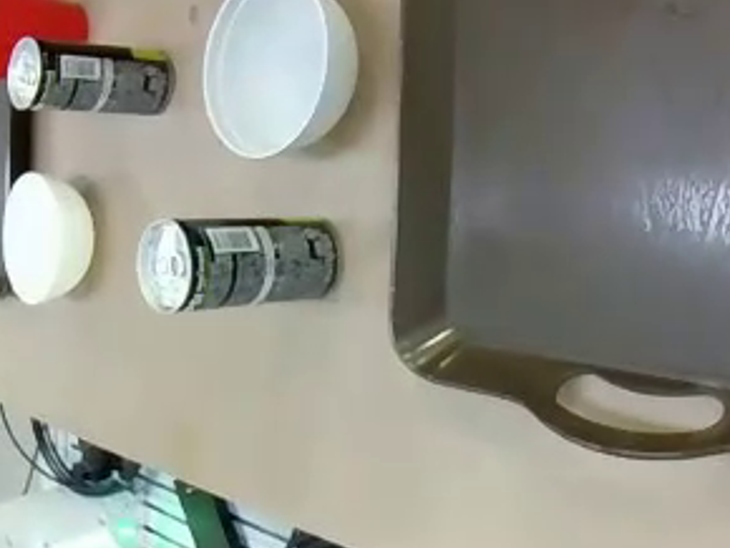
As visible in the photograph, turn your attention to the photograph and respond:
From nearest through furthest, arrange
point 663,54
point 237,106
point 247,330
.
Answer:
point 663,54 < point 237,106 < point 247,330

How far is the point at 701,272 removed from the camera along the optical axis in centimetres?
39.6

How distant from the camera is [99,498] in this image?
1.025 m

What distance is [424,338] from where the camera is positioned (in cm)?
49.5

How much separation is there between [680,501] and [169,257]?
29.3cm

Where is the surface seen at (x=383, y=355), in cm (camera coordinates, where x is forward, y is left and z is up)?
(54.0, -1.1, -4.8)

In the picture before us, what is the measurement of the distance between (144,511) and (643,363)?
0.734 m

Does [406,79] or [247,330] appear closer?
[406,79]

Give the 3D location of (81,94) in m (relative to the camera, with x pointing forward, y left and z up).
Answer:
(0.624, 0.200, 0.131)

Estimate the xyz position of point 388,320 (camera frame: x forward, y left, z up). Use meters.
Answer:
(0.491, -0.013, -0.025)

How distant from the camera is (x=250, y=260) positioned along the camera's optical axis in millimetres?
505

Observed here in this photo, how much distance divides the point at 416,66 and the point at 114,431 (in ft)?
1.447

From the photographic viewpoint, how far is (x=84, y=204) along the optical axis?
29.90 inches

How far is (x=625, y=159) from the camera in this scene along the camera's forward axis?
1.380 ft

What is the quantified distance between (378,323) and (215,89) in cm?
18.2

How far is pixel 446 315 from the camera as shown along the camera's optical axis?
49.8 centimetres

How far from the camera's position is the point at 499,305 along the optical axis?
47.5 cm

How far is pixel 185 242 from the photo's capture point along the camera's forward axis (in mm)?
480

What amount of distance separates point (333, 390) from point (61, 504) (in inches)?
23.30

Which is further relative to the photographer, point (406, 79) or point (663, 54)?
point (406, 79)

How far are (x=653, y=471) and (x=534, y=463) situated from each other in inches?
2.73

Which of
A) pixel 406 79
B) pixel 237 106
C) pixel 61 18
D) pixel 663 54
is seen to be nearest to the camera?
pixel 663 54

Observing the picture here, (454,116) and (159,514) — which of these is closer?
(454,116)
